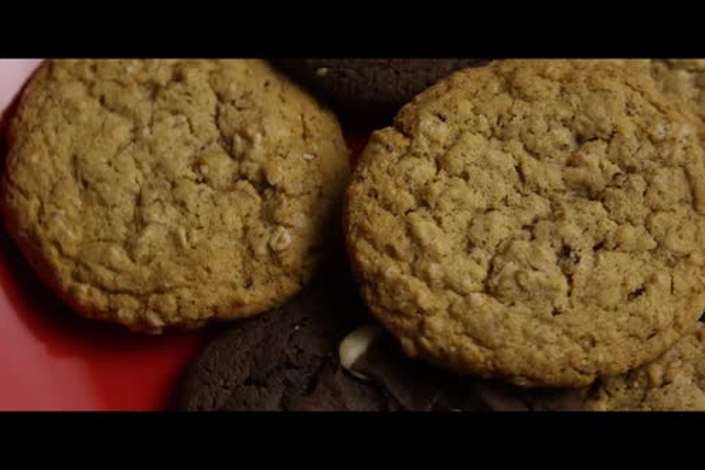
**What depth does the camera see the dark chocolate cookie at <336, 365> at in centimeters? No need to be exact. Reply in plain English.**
Depth: 27 cm.

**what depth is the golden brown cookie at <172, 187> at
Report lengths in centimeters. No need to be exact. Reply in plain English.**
It's roughly 28 cm from the lens.

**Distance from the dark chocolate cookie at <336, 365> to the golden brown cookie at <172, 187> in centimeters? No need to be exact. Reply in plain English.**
About 5 cm apart.

